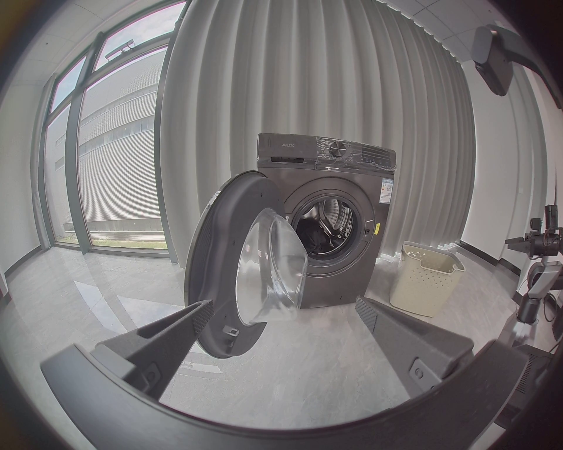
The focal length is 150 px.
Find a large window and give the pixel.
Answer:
[106, 164]

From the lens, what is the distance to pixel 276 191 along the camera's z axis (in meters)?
0.405

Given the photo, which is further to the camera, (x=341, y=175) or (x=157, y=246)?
(x=157, y=246)

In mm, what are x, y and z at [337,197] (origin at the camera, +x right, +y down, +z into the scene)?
(227, -109, 577)

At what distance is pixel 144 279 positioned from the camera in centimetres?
87.0

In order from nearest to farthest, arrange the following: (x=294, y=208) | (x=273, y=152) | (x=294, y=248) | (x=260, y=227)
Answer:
1. (x=260, y=227)
2. (x=294, y=248)
3. (x=273, y=152)
4. (x=294, y=208)

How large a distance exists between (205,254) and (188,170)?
88.6 centimetres

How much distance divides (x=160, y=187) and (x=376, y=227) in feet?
4.444

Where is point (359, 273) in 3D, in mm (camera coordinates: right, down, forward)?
(404, 254, 708)

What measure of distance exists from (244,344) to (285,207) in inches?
18.08

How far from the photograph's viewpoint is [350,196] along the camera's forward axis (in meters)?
0.580

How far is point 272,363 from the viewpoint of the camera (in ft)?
1.587

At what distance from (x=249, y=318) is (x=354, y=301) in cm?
75.3

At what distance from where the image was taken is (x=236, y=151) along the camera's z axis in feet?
2.770

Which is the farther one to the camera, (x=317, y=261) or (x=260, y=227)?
(x=317, y=261)

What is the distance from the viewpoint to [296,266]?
42.2 cm

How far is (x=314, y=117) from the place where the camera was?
0.863 m

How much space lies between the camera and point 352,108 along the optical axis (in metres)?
0.811
